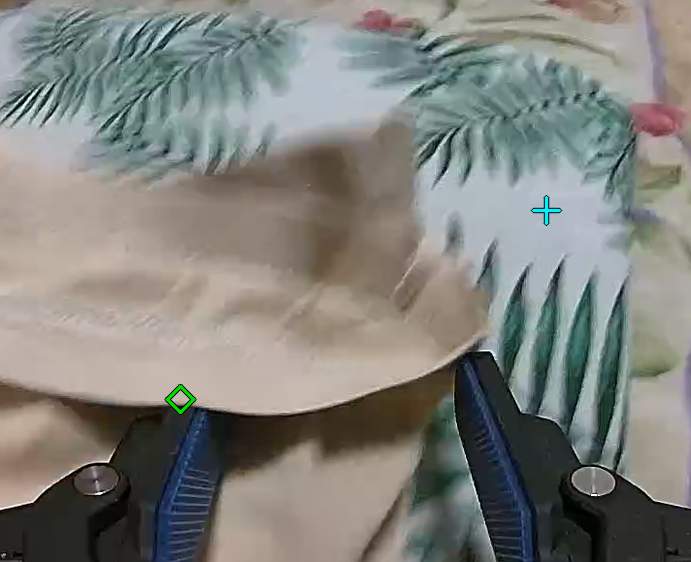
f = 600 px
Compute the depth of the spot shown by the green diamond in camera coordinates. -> ~10.7 cm
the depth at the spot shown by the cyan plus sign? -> ~16.6 cm
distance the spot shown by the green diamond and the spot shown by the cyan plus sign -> ~11.3 cm
